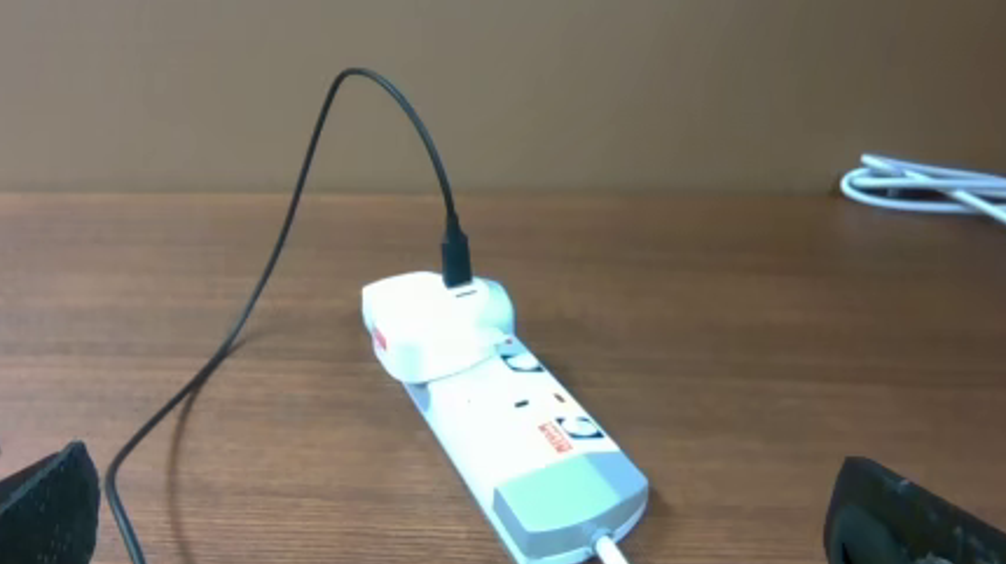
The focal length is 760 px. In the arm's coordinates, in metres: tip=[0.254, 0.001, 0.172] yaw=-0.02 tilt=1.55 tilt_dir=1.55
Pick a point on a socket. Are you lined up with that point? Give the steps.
Socket: at (506, 427)
Where the gripper would land if lowered straight down: below the image
Gap right in the image ≈ 0.019 m
Gap up in the image ≈ 0.200 m
Image right, in the arm's axes = (cos(yaw), sin(yaw)) = (cos(-0.02), sin(-0.02)) = (1.000, -0.020)
Image up, in the arm's axes = (-sin(yaw), cos(yaw)) = (0.020, 1.000)
Move = gap right × image right + gap up × image up = 0.019 × (1.000, -0.020) + 0.200 × (0.020, 1.000) = (0.023, 0.200) m
Target = tip + move = (0.254, 0.001) + (0.023, 0.200) = (0.277, 0.201) m
Distance to move = √(0.023² + 0.200²) = 0.201 m
Lined up (within 0.02 m)? 0.201 ≥ 0.02, so no
